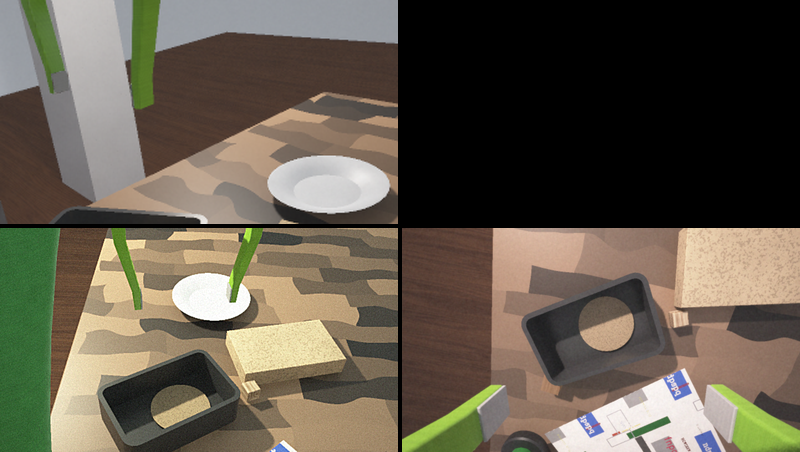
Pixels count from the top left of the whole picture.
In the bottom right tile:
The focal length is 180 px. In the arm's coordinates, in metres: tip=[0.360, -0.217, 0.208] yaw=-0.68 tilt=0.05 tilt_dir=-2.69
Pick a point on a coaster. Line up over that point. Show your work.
Coaster: at (606, 323)
Spot straight below the gripper: (607, 325)
Gap right in the picture ≈ -0.002 m
Gap up in the picture ≈ 0.004 m
Picture right, in the arm's axes = (cos(yaw), sin(yaw)) = (cos(-0.68), sin(-0.68)) = (0.778, -0.629)
Picture up, in the arm's axes = (-sin(yaw), cos(yaw)) = (0.629, 0.778)
Move = gap right × picture right + gap up × picture up = -0.002 × (0.778, -0.629) + 0.004 × (0.629, 0.778) = (0.001, 0.004) m
Goal = tip + move = (0.360, -0.217) + (0.001, 0.004) = (0.361, -0.213) m
Distance to move = √(0.001² + 0.004²) = 0.004 m
Lined up before the move (within 0.02 m)? 0.004 < 0.02, so yes
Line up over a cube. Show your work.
Cube: at (678, 318)
Spot straight below the gripper: (607, 325)
Gap right in the picture ≈ 0.104 m
Gap up in the picture ≈ 0.013 m
Picture right, in the arm's axes = (cos(yaw), sin(yaw)) = (cos(-0.68), sin(-0.68)) = (0.778, -0.629)
Picture up, in the arm's axes = (-sin(yaw), cos(yaw)) = (0.629, 0.778)
Move = gap right × picture right + gap up × picture up = 0.104 × (0.778, -0.629) + 0.013 × (0.629, 0.778) = (0.089, -0.055) m
Goal = tip + move = (0.360, -0.217) + (0.089, -0.055) = (0.449, -0.272) m
Distance to move = √(0.089² + (-0.055)²) = 0.105 m
Lined up before the move (within 0.02 m)? 0.105 ≥ 0.02, so no
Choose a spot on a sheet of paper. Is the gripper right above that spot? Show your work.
Sheet of paper: at (644, 423)
Spot straight below the gripper: (607, 325)
Gap right in the picture ≈ 0.069 m
Gap up in the picture ≈ -0.190 m
Picture right, in the arm's axes = (cos(yaw), sin(yaw)) = (cos(-0.68), sin(-0.68)) = (0.778, -0.629)
Picture up, in the arm's axes = (-sin(yaw), cos(yaw)) = (0.629, 0.778)
Move = gap right × picture right + gap up × picture up = 0.069 × (0.778, -0.629) + (-0.190) × (0.629, 0.778) = (-0.066, -0.191) m
Goal = tip + move = (0.360, -0.217) + (-0.066, -0.191) = (0.294, -0.408) m
Distance to move = √((-0.066)² + (-0.191)²) = 0.202 m
Lined up (within 0.02 m)? 0.202 ≥ 0.02, so no
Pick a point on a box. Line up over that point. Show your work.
Box: at (737, 266)
Spot straight below the gripper: (607, 325)
Gap right in the picture ≈ 0.168 m
Gap up in the picture ≈ 0.082 m
Picture right, in the arm's axes = (cos(yaw), sin(yaw)) = (cos(-0.68), sin(-0.68)) = (0.778, -0.629)
Picture up, in the arm's axes = (-sin(yaw), cos(yaw)) = (0.629, 0.778)
Move = gap right × picture right + gap up × picture up = 0.168 × (0.778, -0.629) + 0.082 × (0.629, 0.778) = (0.182, -0.042) m
Goal = tip + move = (0.360, -0.217) + (0.182, -0.042) = (0.542, -0.259) m
Distance to move = √(0.182² + (-0.042)²) = 0.187 m
Lined up before the move (within 0.02 m)? 0.187 ≥ 0.02, so no
